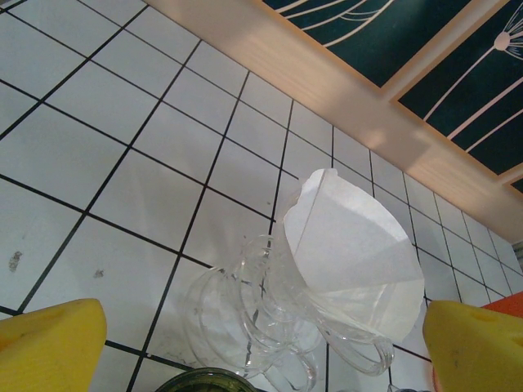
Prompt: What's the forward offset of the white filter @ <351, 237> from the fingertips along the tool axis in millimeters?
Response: 124

